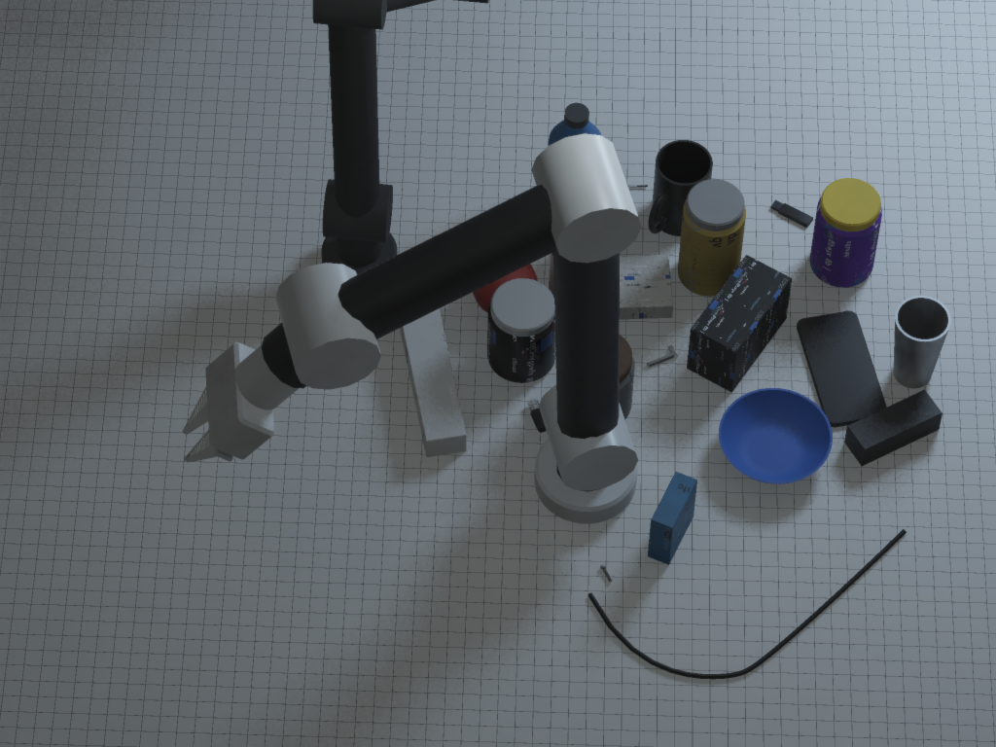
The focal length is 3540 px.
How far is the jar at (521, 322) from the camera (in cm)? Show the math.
Real size ≈ 13.0 cm
Endpoints: (521, 278), (521, 382)
Size in pixels = 382 - 278 = 104 px
Depth = focal length · real size / size in pixels = 3540 · 13.0 / 104 = 442.5 cm
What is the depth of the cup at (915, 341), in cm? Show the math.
Real size ≈ 5.8 cm
Endpoints: (894, 341), (942, 342)
Size in pixels = √((942 - 894)² + (342 - 341)²) = 48 px
Depth = focal length · real size / size in pixels = 3540 · 5.8 / 48 = 427.8 cm
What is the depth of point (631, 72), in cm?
453.1
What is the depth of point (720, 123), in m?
4.487
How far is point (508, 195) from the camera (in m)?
4.419
